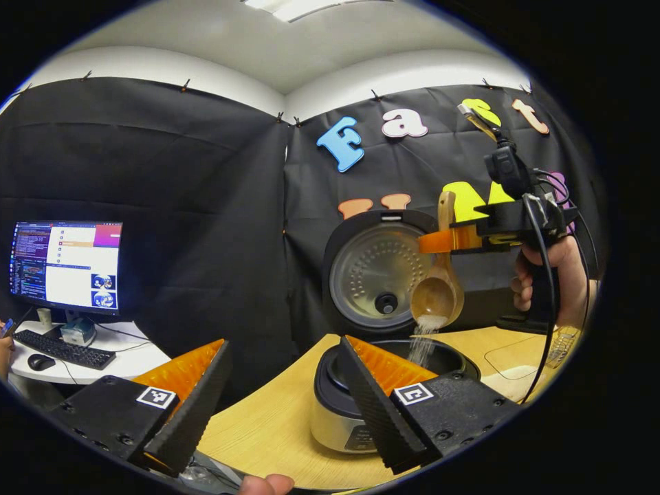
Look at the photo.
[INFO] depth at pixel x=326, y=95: 1.525 m
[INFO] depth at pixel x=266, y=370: 0.891 m
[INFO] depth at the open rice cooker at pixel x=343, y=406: 0.184 m
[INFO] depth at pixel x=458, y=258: 0.723 m
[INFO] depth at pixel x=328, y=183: 1.075 m
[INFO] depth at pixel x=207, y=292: 0.768 m
